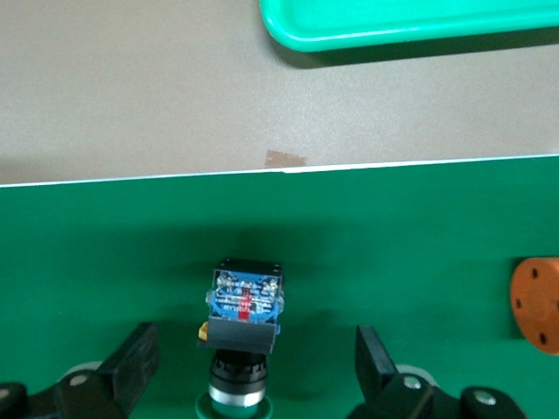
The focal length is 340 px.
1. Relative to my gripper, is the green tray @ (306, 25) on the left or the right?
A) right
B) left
A
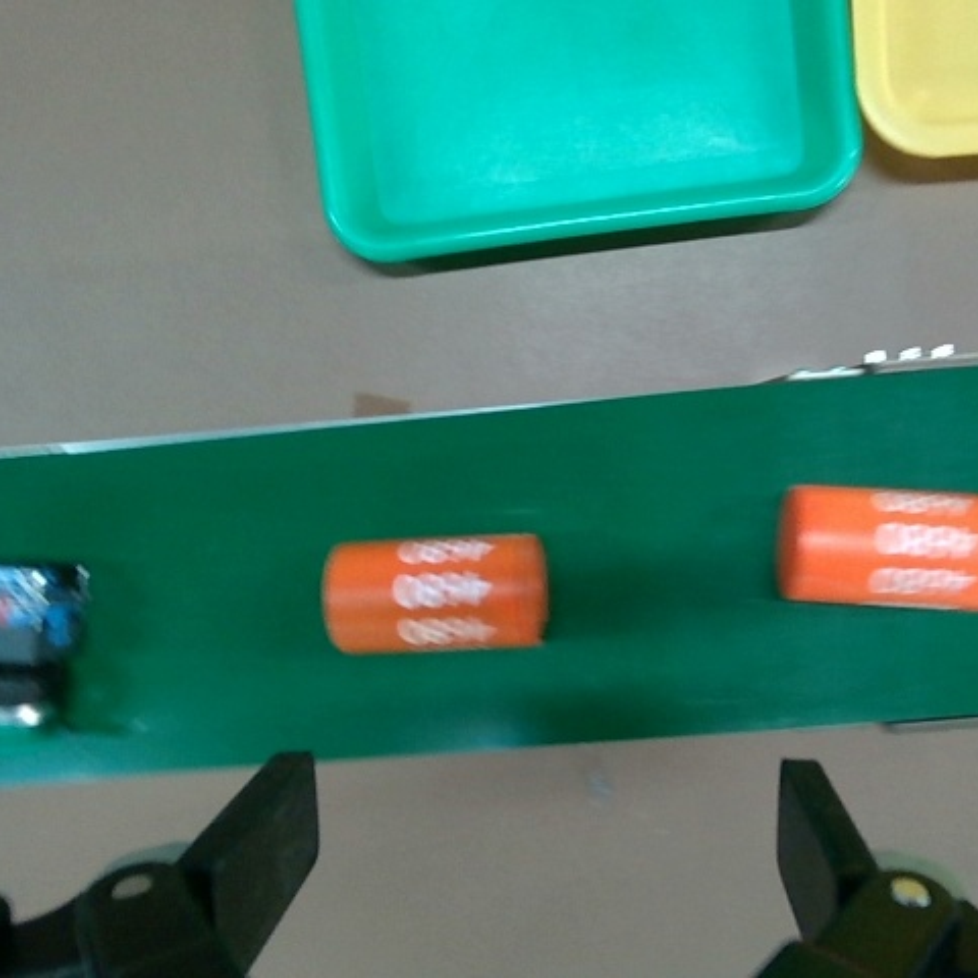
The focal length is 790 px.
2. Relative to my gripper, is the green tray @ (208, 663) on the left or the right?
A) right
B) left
B
